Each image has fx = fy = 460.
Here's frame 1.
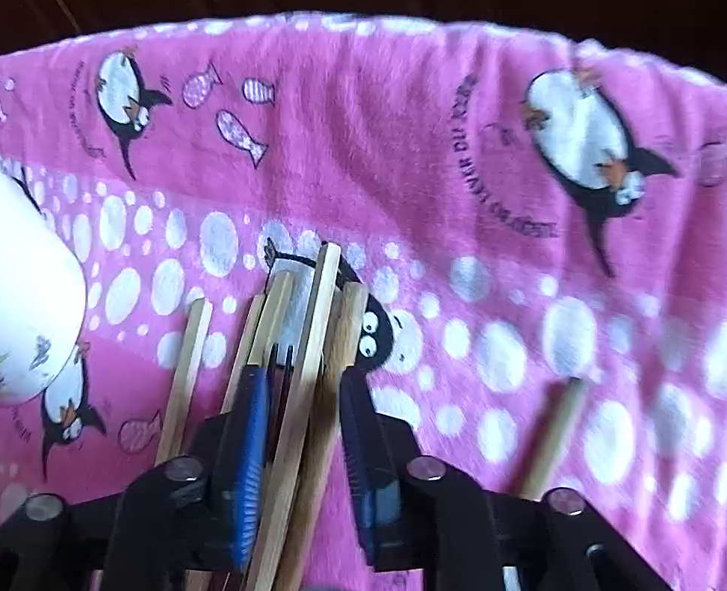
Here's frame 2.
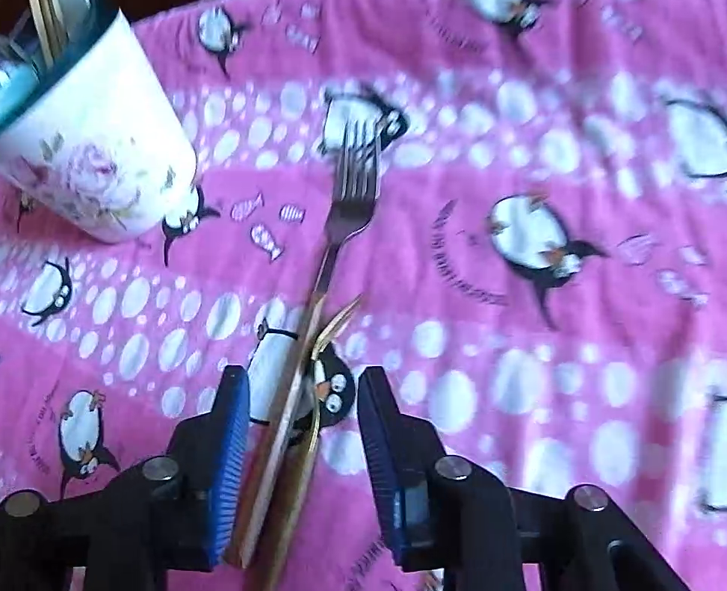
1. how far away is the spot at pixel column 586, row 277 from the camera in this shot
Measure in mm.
170 millimeters
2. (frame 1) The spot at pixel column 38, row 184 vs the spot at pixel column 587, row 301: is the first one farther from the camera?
yep
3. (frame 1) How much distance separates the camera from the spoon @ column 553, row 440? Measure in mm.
131 millimeters
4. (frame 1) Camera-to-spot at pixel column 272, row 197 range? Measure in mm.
166 millimeters
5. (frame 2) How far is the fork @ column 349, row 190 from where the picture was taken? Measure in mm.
224 millimeters
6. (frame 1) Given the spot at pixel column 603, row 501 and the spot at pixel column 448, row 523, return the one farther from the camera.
the spot at pixel column 603, row 501
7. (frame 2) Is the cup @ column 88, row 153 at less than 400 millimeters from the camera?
yep
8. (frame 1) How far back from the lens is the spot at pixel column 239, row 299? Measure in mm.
169 millimeters
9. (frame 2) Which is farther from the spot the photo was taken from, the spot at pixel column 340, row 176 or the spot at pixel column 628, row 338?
the spot at pixel column 340, row 176
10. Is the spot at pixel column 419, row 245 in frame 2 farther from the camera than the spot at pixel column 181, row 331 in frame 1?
yep
